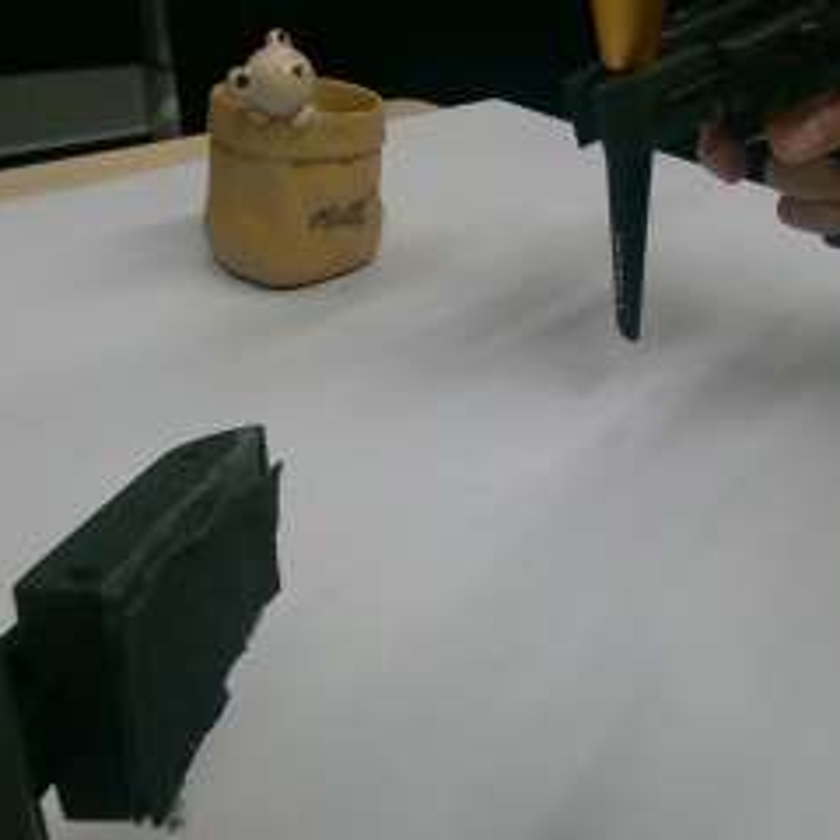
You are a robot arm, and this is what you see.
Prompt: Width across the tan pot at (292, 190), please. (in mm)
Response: Approx. 73mm

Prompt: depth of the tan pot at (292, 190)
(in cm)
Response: Approx. 32.7cm

